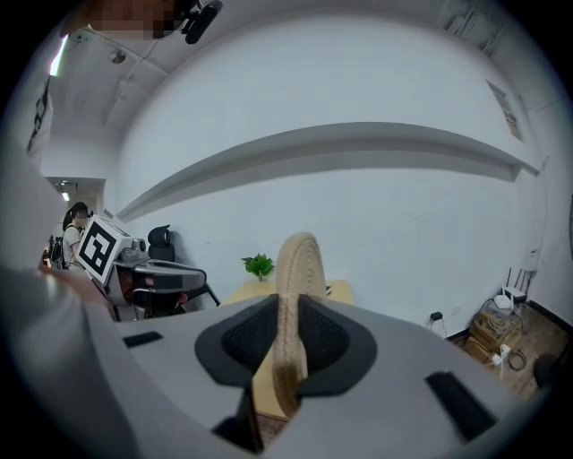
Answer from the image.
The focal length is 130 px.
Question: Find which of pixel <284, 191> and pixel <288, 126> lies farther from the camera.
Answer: pixel <284, 191>

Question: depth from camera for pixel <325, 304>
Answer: 97 millimeters

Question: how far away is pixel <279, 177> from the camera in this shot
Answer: 720 millimeters

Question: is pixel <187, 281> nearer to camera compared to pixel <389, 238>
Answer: yep

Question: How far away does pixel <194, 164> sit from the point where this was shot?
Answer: 687 millimeters

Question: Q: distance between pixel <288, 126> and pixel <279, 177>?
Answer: 269 millimeters

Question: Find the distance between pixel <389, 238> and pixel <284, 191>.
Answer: 613 millimeters

